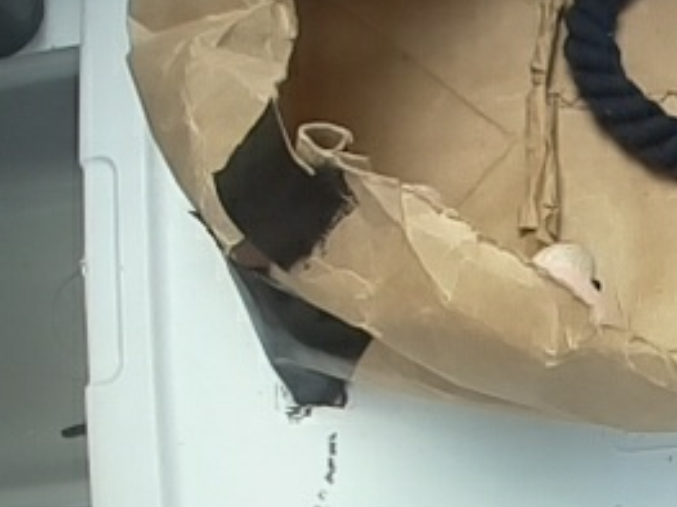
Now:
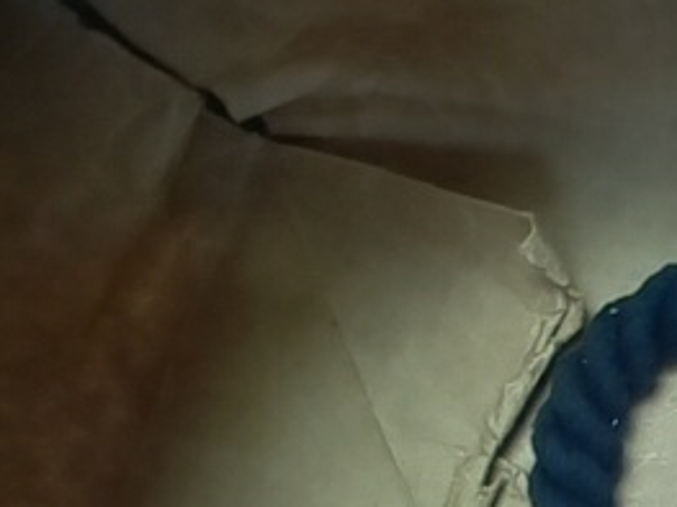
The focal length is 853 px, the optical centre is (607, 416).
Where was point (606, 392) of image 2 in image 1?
[601, 17]
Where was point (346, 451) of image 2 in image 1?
[449, 124]
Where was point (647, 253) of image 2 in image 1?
out of view
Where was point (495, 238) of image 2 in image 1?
out of view
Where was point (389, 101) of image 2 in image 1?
out of view
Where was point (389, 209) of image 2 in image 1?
out of view
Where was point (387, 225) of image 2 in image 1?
out of view
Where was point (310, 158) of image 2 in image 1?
out of view
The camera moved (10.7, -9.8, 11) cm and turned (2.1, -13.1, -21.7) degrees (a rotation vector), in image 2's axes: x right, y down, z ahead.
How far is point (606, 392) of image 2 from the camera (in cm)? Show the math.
Same point in image 1: (601, 17)
Lens distortion: small
With the camera's turn undone = (601, 17) rotated by (-2.1, 13.1, 21.7) degrees = (942, 101)
Disparity in x = 942 - 606 = 336 px
Pixels from centre = 942 - 607 = 335 px
Depth = (focal length × move right - pixels from centre × move ahead) / disparity = (853 × 10.7 - 335 × 11) / 336 = (9127.1 - 3685) / 336 = 5442.1 / 336 = 16.2 cm
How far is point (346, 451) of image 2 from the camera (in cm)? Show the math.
Same point in image 1: (449, 124)
Lens distortion: small
With the camera's turn undone = (449, 124) rotated by (-2.1, 13.1, 21.7) degrees = (753, 158)
Disparity in x = 753 - 346 = 407 px
Pixels from centre = 753 - 607 = 146 px
Depth = (focal length × move right - pixels from centre × move ahead) / disparity = (853 × 10.7 - 146 × 11) / 407 = (9127.1 - 1606) / 407 = 7521.1 / 407 = 18.5 cm
